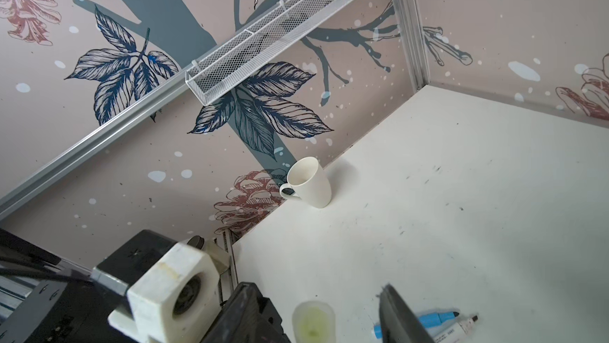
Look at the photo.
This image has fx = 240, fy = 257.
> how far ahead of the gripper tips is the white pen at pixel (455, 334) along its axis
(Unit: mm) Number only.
119
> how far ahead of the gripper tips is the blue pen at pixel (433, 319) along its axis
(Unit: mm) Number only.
140
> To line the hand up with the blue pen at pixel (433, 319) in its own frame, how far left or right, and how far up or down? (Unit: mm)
160 right, then 237 down
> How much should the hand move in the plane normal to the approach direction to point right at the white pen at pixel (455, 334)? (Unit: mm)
177 right, then 232 down
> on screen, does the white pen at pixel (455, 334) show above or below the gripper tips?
below
